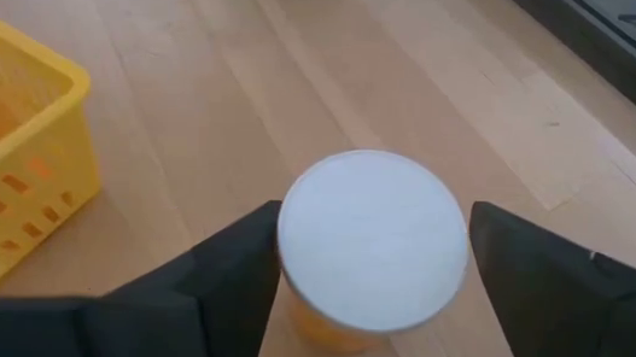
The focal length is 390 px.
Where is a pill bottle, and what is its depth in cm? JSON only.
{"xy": [372, 246], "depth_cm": 9.3}
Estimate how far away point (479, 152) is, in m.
0.195
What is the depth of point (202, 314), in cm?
5.9
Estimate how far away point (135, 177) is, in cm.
16.4
